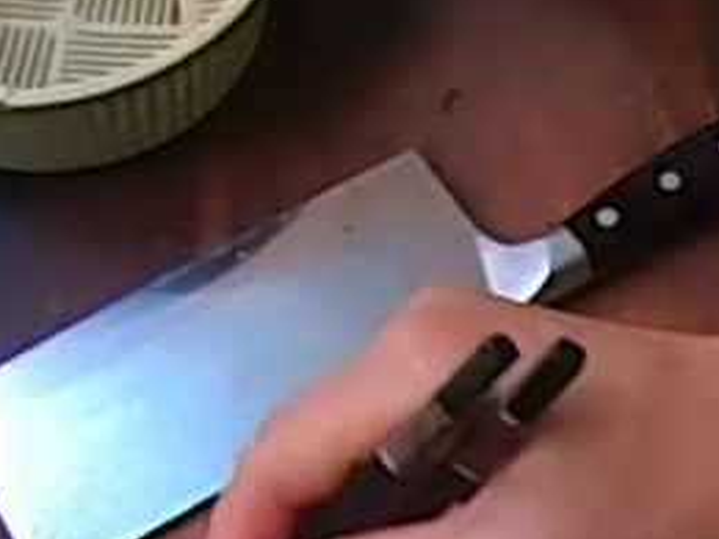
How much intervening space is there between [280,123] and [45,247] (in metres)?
0.108

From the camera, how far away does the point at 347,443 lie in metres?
0.322

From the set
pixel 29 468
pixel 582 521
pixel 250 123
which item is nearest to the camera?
pixel 582 521

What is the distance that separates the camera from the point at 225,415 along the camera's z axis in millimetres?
585

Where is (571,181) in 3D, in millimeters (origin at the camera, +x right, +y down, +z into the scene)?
(87, -37, 649)

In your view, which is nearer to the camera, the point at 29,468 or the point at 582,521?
the point at 582,521

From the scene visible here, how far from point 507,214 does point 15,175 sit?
19.8cm

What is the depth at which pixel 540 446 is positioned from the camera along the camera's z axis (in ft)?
1.025

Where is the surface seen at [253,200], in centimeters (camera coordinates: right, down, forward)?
(-4.3, -2.8, 63.8)

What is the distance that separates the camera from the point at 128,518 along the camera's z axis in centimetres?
56.2

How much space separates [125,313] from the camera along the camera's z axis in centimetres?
60.1

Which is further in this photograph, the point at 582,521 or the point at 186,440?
the point at 186,440

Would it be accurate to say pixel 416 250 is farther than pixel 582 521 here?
Yes

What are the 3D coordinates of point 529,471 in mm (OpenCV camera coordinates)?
(34, 40, 313)

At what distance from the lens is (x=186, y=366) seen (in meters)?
0.592

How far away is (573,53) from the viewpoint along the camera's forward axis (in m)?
0.677

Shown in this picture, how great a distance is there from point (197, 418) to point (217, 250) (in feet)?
0.236

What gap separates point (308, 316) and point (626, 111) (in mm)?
167

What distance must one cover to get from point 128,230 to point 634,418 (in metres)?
0.348

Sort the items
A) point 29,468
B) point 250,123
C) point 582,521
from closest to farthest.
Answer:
point 582,521
point 29,468
point 250,123

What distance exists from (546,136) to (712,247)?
0.085 meters

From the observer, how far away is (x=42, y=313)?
24.03 inches

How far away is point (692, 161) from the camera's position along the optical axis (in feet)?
2.035
